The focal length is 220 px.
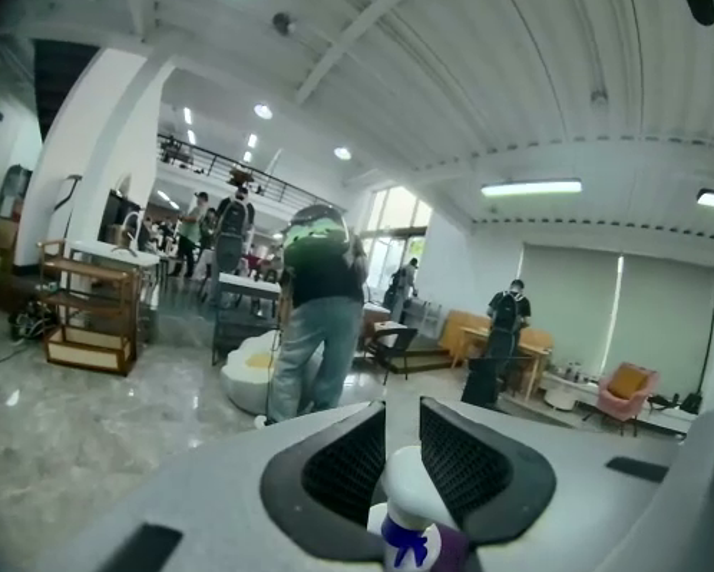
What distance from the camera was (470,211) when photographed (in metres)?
3.730

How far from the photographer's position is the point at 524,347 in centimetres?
244.2

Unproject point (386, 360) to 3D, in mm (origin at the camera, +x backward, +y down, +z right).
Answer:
(-2680, 963, 361)

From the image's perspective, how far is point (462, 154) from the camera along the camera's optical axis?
230.1 cm

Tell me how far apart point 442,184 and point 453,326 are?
2.564 meters

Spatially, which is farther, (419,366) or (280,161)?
(280,161)

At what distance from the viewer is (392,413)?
1.683m

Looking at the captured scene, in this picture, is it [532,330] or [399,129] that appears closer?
[399,129]

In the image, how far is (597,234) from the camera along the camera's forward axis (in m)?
2.193

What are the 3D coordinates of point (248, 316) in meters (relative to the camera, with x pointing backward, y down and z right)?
(-2.511, 0.346, -1.294)

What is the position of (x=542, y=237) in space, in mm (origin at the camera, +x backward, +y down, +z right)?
(-2995, -933, 3286)

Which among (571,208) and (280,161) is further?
(280,161)

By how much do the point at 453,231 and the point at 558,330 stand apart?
302.6 centimetres

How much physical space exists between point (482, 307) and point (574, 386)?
2134 mm

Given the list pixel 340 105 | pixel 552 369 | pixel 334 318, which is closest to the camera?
pixel 334 318

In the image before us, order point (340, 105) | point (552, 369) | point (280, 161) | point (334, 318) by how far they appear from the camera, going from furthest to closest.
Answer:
point (280, 161) → point (552, 369) → point (340, 105) → point (334, 318)

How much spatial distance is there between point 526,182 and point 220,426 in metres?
3.449

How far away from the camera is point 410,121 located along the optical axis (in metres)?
2.080

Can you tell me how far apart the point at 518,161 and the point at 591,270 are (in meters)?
2.368

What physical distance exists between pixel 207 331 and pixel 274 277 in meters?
1.066

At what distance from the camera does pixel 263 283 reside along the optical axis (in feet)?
6.996

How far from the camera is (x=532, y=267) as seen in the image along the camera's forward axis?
3197 millimetres

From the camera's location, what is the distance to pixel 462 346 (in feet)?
10.550
